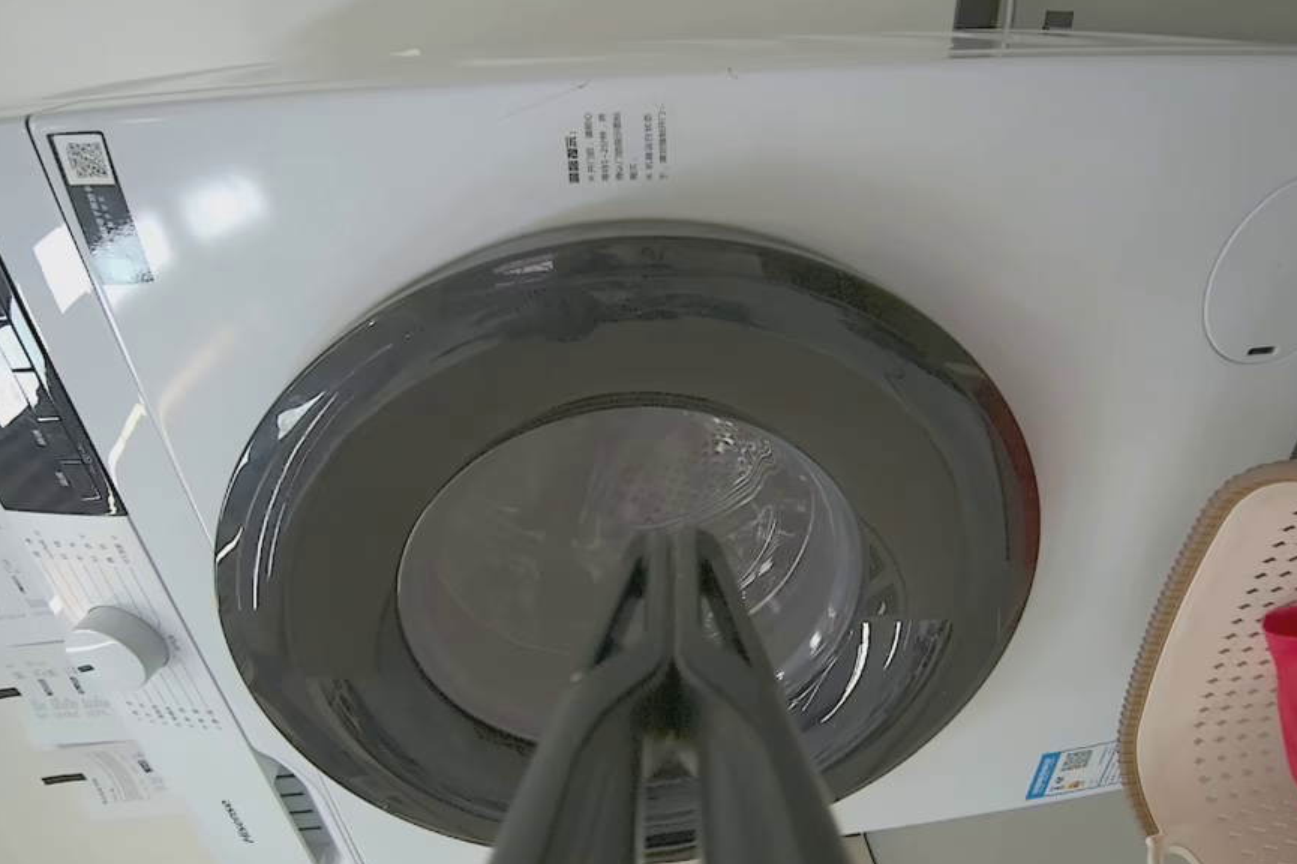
<question>Tell me the width of the white dial in the real world. (Unit: centimetres)</question>
<answer>5.6</answer>
<question>between the white dial and the white washing machine which is further from camera</question>
<answer>white dial</answer>
<question>From the camera, how far is the laundry basket, in centimetres?</question>
<answer>41.4</answer>
<question>What's the camera's distance to the handle @ (1162, 849), in centimetres?</question>
<answer>48.3</answer>
